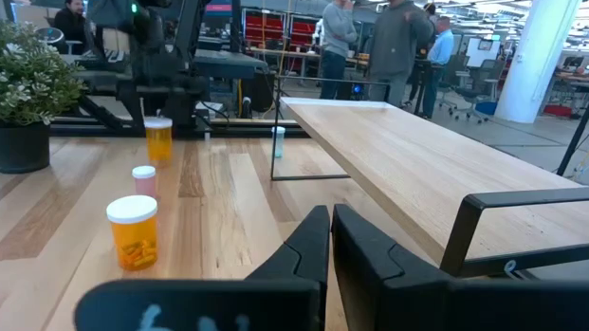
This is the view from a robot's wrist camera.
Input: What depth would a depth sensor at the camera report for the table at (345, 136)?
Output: Roughly 32.7 cm.
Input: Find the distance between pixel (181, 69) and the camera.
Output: Roughly 53.4 cm.
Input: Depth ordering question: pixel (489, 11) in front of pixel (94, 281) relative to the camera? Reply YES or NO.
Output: NO.
